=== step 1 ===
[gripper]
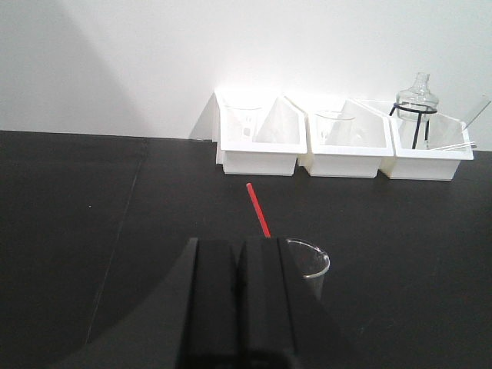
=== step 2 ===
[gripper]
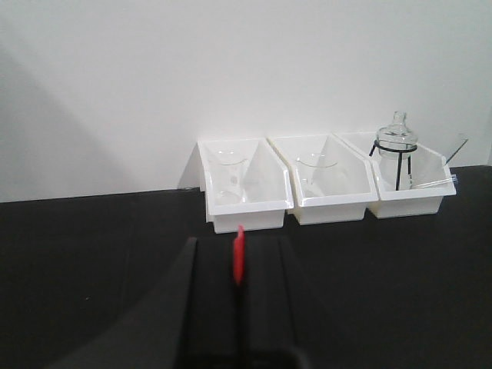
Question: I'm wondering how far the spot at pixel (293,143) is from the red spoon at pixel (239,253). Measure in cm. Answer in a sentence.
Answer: The red spoon at pixel (239,253) and the spot at pixel (293,143) sit about 78.0 cm from each other.

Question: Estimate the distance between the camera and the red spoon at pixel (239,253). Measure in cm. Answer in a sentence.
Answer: The range from the camera to the red spoon at pixel (239,253) is 10.1 cm.

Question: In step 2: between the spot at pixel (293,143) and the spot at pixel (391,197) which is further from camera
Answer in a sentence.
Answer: From the camera's viewpoint, the farther of the spot at pixel (293,143) and the spot at pixel (391,197) is the spot at pixel (293,143).

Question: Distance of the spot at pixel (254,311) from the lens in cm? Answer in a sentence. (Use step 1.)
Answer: The distance between the lens and the spot at pixel (254,311) is 8.0 cm.

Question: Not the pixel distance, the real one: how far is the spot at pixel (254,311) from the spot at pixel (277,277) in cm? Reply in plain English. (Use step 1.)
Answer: Straight-line distance, the spot at pixel (254,311) to the spot at pixel (277,277): 1.4 cm.

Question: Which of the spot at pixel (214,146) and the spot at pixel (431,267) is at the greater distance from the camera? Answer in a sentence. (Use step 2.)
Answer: Between the spot at pixel (214,146) and the spot at pixel (431,267), the one lying at greater depth is the spot at pixel (214,146).

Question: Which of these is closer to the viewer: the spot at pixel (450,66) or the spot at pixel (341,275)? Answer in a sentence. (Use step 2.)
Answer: Weighing the spot at pixel (450,66) against the spot at pixel (341,275) for camera distance, the nearer is the spot at pixel (341,275).

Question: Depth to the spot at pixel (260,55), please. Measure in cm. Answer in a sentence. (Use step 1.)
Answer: The camera is separated from the spot at pixel (260,55) by 80.9 cm.

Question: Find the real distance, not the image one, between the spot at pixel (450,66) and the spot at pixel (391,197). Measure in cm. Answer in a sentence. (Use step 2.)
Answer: The actual distance between the spot at pixel (450,66) and the spot at pixel (391,197) is close to 39.5 cm.

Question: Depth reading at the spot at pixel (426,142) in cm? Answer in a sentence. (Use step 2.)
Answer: The spot at pixel (426,142) has a depth from the camera of 94.3 cm.

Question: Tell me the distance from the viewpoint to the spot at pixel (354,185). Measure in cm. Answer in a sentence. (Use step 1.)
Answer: By my estimate, the spot at pixel (354,185) is 67.4 cm from the camera.

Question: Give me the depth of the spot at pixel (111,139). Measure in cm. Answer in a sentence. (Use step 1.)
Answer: The estimated depth of the spot at pixel (111,139) from the camera is 79.2 cm.

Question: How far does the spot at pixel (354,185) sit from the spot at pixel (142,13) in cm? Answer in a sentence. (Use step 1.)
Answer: The real-world distance between the spot at pixel (142,13) and the spot at pixel (354,185) is approximately 52.2 cm.

